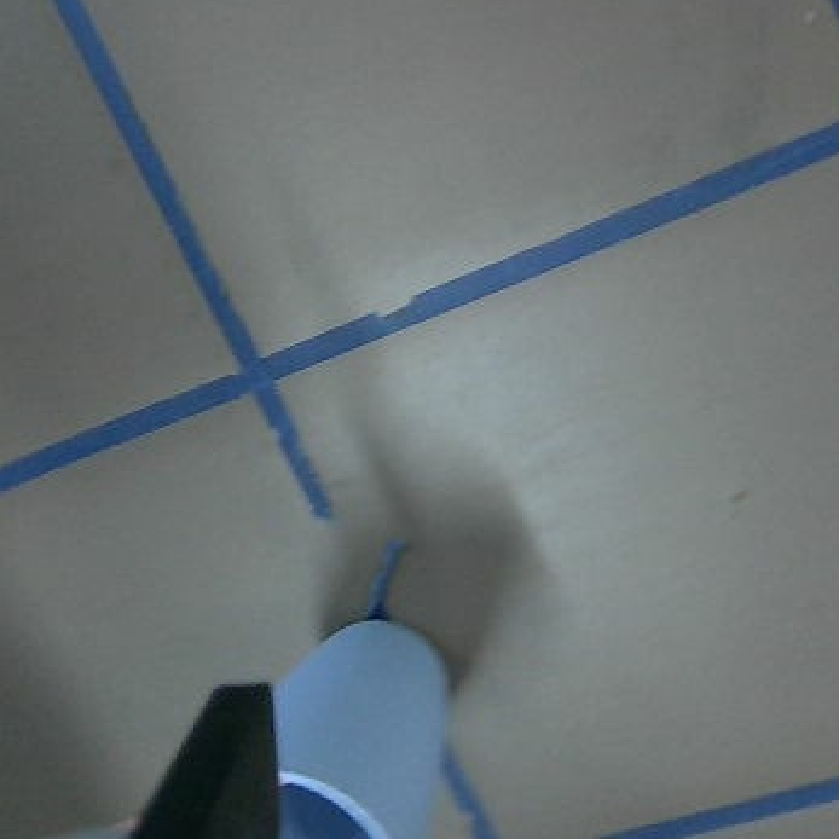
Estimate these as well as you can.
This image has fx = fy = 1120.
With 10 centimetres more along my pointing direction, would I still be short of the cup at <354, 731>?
Yes
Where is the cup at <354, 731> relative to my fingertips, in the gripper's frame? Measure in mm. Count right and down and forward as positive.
-70, 103, 199
